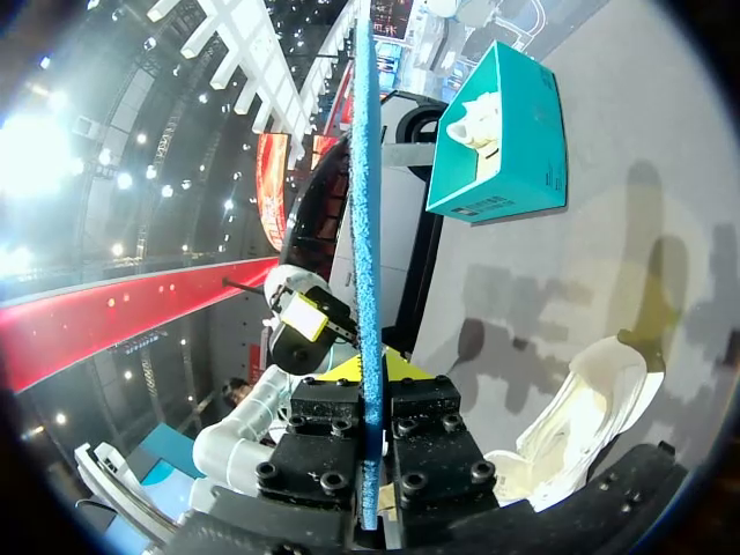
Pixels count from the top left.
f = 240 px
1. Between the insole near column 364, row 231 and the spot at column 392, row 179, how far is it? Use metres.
2.62 metres.
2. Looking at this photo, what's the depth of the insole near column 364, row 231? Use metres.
0.07 metres.
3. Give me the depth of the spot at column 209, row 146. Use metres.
4.19 metres.
